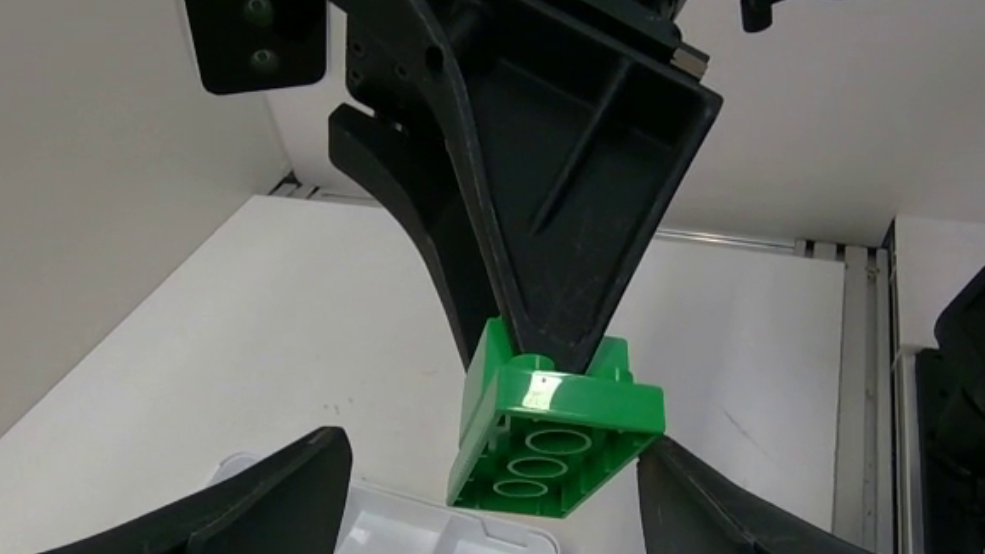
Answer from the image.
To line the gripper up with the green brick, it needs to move 0.5 in right.
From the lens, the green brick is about 5.3 in away.
